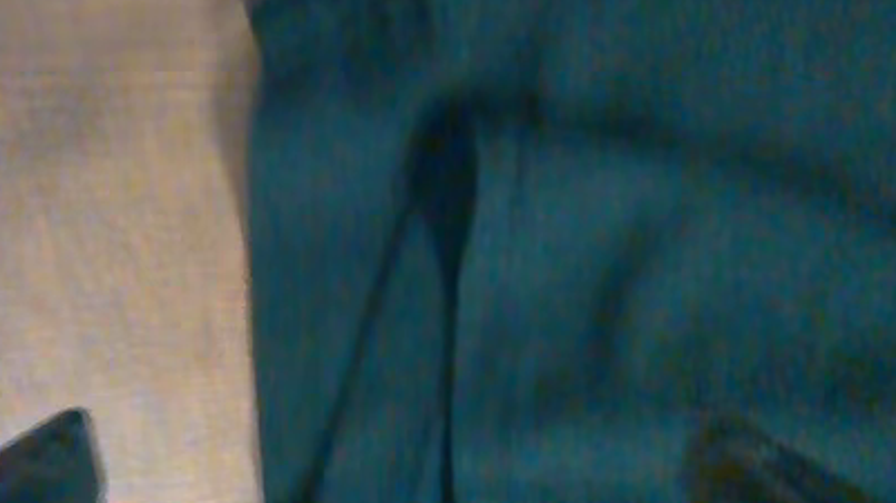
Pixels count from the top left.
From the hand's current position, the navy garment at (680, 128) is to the right.
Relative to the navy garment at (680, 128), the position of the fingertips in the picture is lower.
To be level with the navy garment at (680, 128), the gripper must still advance 11.7 centimetres.
